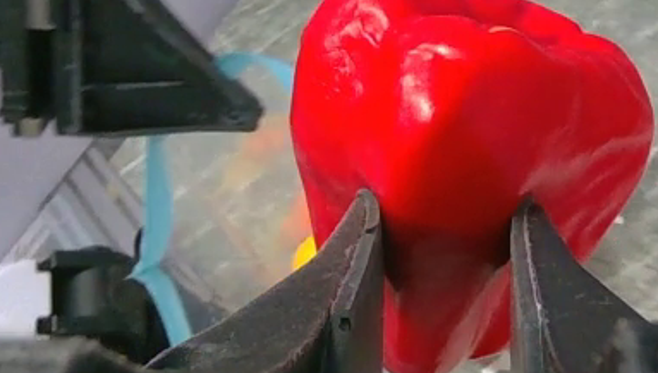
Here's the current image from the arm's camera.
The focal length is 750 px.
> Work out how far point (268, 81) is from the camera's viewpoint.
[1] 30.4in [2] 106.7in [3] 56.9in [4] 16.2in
4
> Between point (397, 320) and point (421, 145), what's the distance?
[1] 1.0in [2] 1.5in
2
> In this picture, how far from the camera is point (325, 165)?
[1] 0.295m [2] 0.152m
2
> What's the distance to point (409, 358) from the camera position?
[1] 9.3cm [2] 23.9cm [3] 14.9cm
3
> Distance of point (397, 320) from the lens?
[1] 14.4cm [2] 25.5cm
1
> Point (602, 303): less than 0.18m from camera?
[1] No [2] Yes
2
